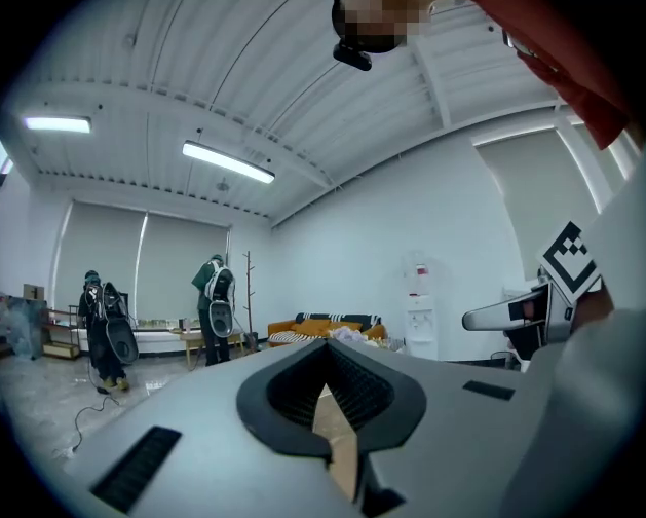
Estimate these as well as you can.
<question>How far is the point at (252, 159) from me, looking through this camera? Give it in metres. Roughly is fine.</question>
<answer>1.98 m.</answer>
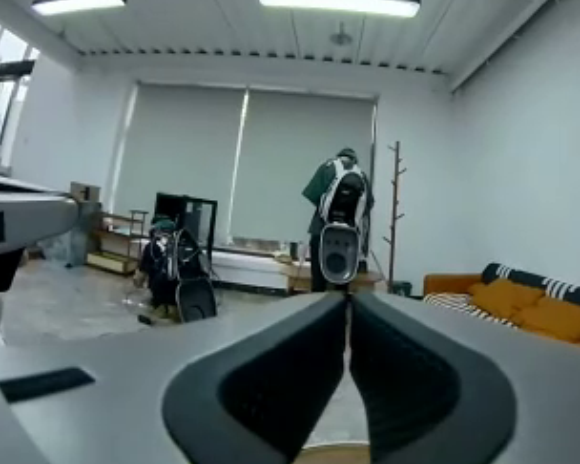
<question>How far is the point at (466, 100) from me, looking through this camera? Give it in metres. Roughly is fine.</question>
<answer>2.74 m.</answer>
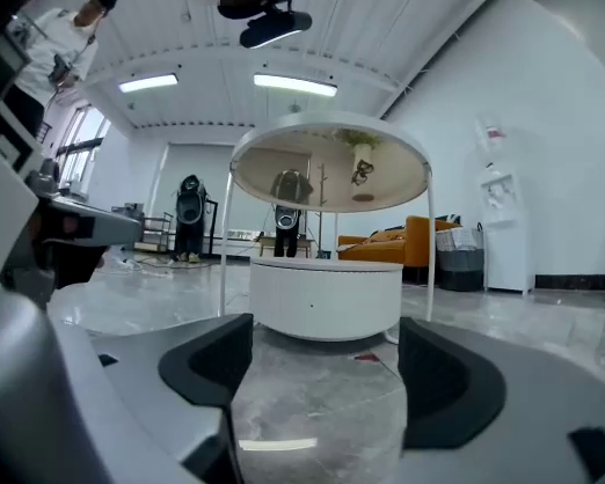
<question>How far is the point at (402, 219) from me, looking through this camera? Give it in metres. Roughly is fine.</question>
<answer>2.15 m.</answer>
